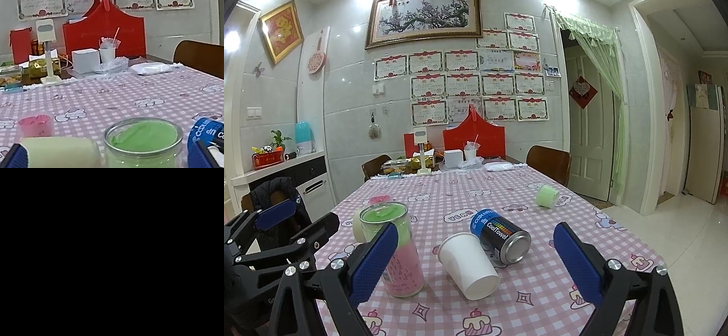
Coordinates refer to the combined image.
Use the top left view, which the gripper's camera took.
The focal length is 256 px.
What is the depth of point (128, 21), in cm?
127.8
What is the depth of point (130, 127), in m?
0.239
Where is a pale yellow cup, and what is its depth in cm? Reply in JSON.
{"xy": [61, 165], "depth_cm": 31.6}
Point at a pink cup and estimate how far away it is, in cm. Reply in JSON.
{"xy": [35, 126], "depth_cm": 40.9}
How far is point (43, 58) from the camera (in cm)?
105.5
